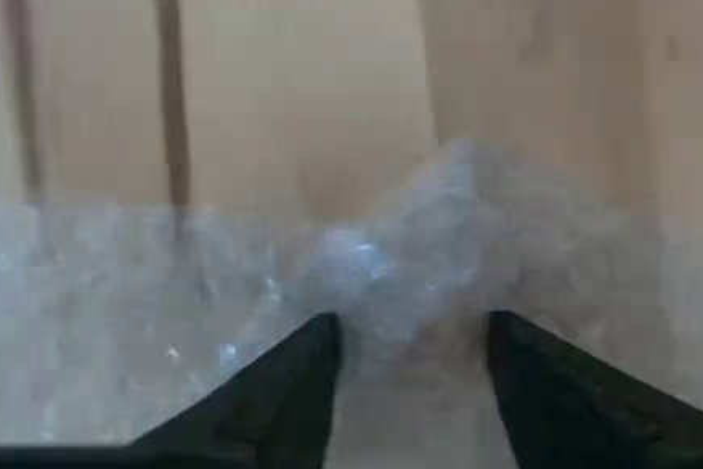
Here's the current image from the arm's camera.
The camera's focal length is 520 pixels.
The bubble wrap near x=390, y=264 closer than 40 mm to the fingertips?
Yes.

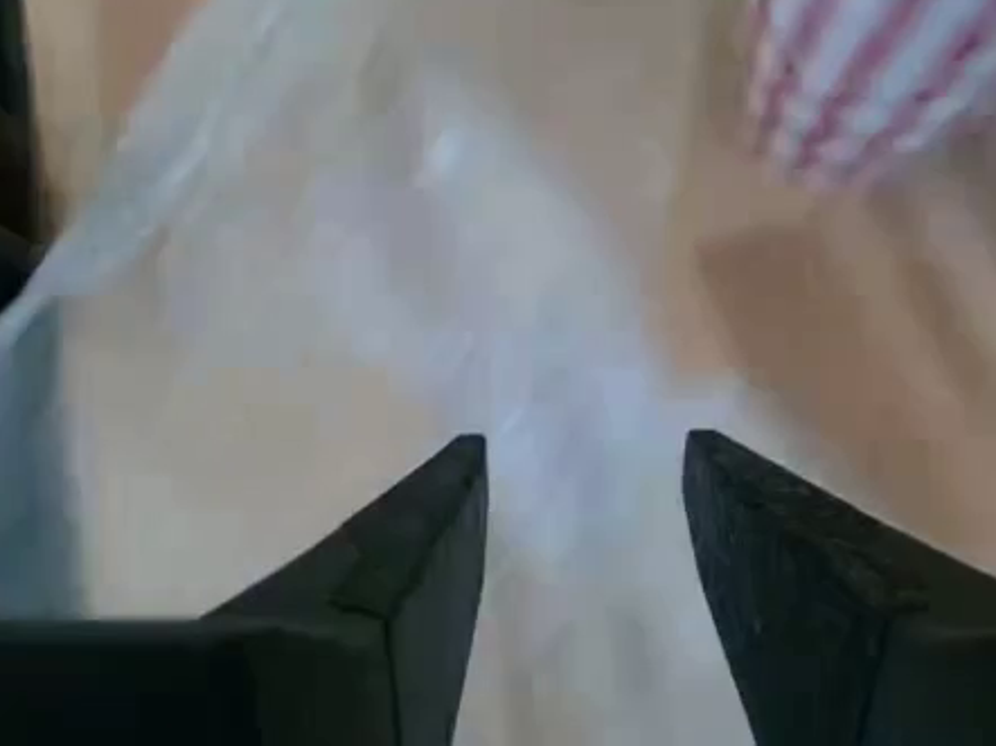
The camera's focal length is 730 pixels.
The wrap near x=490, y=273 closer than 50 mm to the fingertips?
No.

